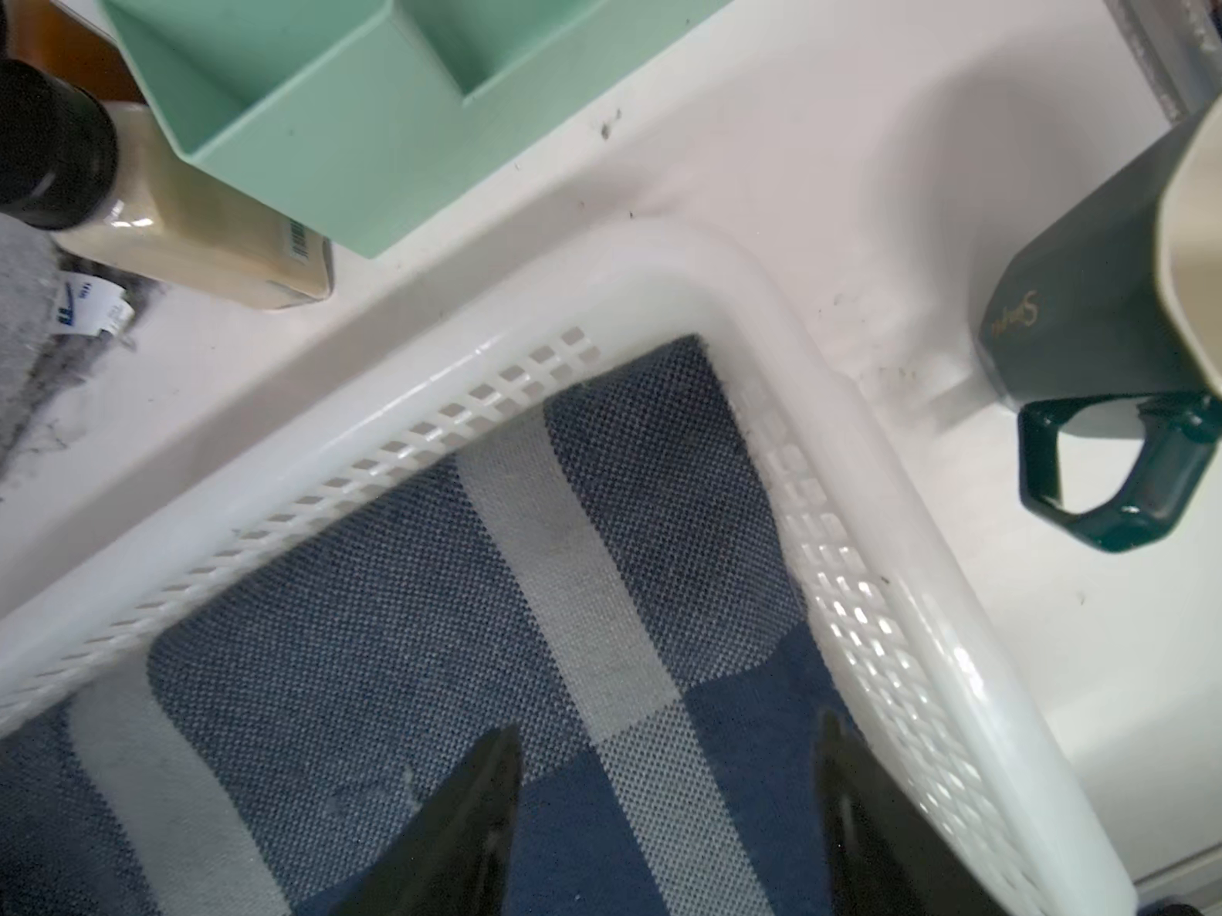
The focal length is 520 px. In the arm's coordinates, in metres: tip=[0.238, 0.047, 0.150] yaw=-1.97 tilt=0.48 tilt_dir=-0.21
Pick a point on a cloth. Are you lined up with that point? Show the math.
Cloth: at (560, 589)
Going straight down, the gripper lands at: (683, 637)
Offset right in the picture ≈ -0.039 m
Offset up in the picture ≈ 0.013 m
Picture right, in the arm's axes = (cos(yaw), sin(yaw)) = (cos(-1.97), sin(-1.97)) = (-0.389, -0.921)
Picture up, in the arm's axes = (-sin(yaw), cos(yaw)) = (0.921, -0.389)
Move = offset right · picture right + offset up · picture up = -0.039 · (-0.389, -0.921) + 0.013 · (0.921, -0.389) = (0.027, 0.031) m
Goal = tip + move = (0.238, 0.047) + (0.027, 0.031) = (0.265, 0.078) m
Distance to move = √(0.027² + 0.031²) = 0.041 m
Lined up (within 0.02 m)? 0.041 ≥ 0.02, so no
